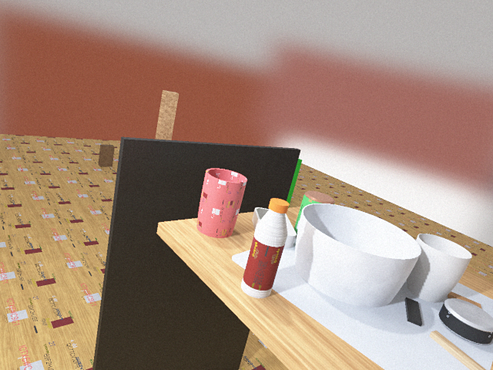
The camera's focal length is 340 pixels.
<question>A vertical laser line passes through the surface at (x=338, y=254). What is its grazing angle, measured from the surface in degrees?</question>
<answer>4 degrees</answer>
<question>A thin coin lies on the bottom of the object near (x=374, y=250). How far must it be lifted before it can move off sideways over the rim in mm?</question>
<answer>106 mm</answer>
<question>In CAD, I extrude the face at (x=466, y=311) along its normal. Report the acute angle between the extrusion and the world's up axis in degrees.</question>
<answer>0 degrees</answer>
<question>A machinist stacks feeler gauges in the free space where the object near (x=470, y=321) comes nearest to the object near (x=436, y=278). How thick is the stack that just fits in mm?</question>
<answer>17 mm</answer>
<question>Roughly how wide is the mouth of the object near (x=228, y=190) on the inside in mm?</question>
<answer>81 mm</answer>
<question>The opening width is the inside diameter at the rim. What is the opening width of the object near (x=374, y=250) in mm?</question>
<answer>225 mm</answer>
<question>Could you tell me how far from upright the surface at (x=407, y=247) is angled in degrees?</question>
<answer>4 degrees</answer>
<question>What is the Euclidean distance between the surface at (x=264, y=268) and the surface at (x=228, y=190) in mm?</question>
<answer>202 mm</answer>
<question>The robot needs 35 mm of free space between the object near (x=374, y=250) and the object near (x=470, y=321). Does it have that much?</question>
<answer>Yes</answer>
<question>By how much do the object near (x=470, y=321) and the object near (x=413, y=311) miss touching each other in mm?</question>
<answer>35 mm</answer>
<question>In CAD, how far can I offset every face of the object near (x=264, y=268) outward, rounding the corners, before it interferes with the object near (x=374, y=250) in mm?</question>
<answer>74 mm</answer>
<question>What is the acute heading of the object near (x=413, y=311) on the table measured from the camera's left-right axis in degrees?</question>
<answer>68 degrees</answer>
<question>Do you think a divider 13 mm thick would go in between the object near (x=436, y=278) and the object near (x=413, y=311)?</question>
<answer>Yes</answer>
